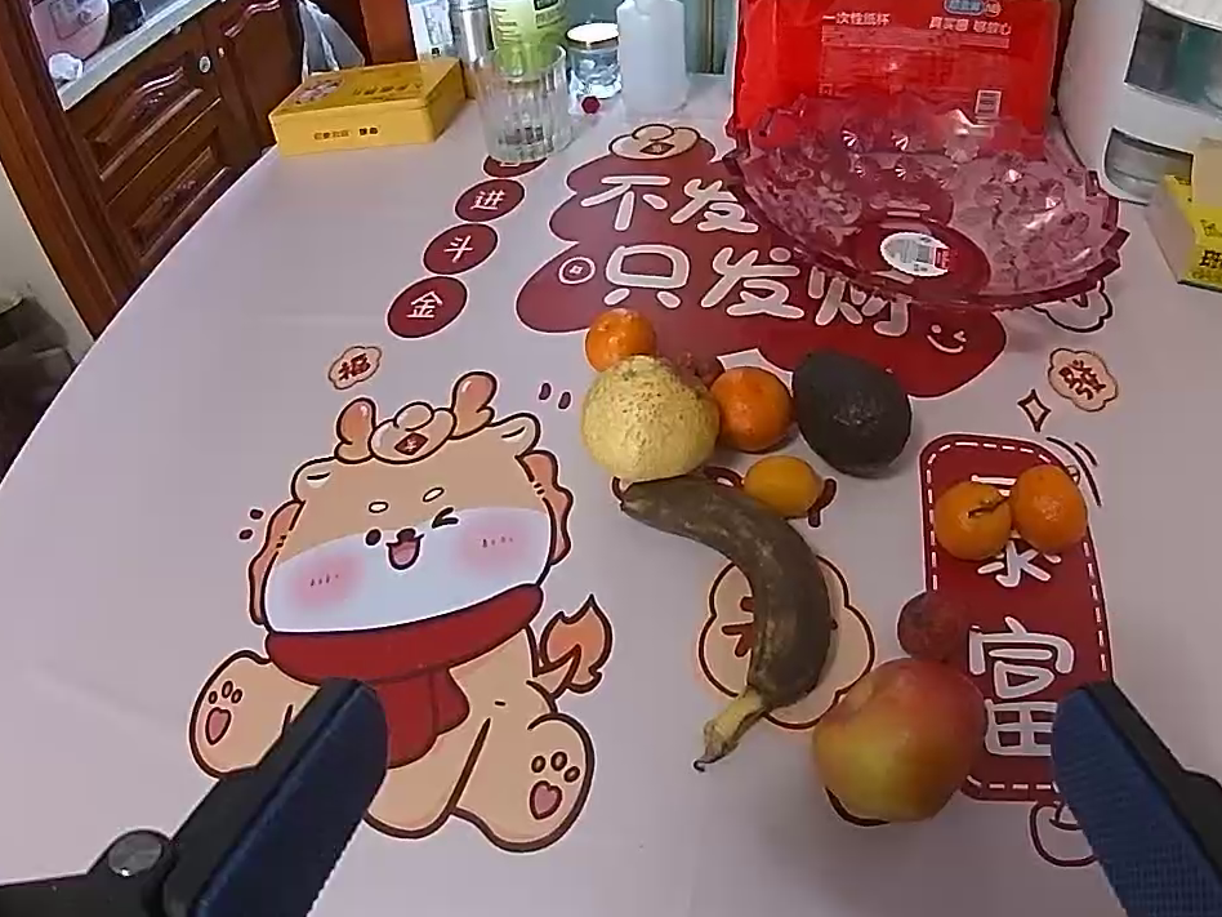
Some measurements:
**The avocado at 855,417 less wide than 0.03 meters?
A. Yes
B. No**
B. No

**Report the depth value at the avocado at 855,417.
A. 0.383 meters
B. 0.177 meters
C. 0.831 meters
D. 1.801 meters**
A. 0.383 meters

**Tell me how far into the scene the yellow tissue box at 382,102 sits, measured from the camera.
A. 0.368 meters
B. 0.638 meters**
B. 0.638 meters

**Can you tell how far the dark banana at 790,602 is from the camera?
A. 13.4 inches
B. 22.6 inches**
A. 13.4 inches

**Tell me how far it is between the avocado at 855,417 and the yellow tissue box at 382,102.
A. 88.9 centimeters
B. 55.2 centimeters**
B. 55.2 centimeters

